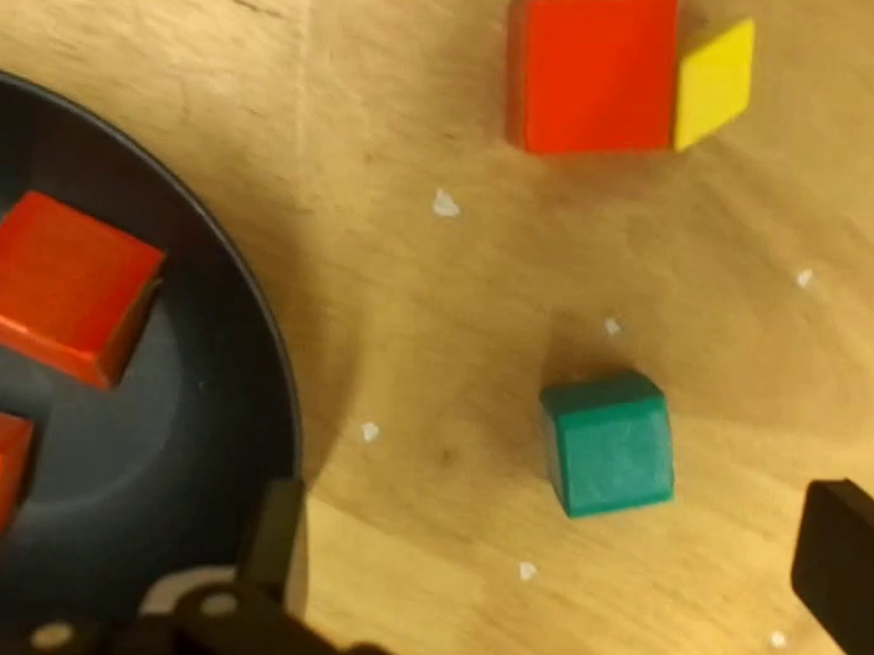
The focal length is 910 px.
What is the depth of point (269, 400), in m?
0.236
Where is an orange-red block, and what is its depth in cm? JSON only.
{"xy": [54, 285], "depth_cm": 23.4}
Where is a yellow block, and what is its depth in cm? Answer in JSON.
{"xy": [717, 67], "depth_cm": 22.6}
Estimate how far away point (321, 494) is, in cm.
29.4
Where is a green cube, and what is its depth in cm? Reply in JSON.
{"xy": [607, 418], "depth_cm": 26.2}
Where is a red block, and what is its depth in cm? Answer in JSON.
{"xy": [589, 39], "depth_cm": 22.2}
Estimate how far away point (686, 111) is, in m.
0.229
